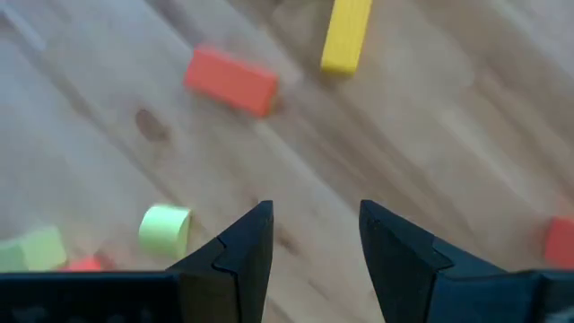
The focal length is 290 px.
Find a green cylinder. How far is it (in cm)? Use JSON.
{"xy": [165, 228], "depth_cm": 20.7}
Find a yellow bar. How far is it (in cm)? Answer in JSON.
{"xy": [345, 36], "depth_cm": 19.4}
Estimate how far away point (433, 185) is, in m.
0.204
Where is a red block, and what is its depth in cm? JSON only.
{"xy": [231, 81], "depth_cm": 20.1}
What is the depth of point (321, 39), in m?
0.210
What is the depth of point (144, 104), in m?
0.225
